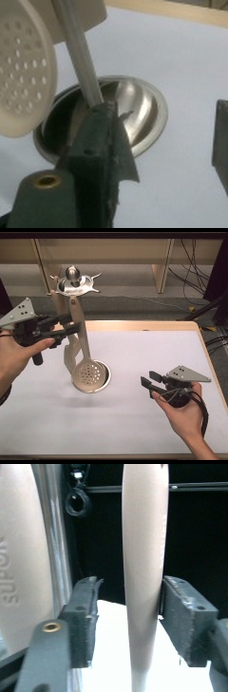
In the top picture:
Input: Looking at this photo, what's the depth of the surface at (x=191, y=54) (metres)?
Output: 0.420 m
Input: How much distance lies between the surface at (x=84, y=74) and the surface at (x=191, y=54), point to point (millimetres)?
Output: 173 mm
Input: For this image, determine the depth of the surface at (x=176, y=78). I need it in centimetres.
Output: 38.8 cm
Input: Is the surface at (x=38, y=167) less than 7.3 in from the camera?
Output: no
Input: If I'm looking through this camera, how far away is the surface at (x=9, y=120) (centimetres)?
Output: 26.1 cm
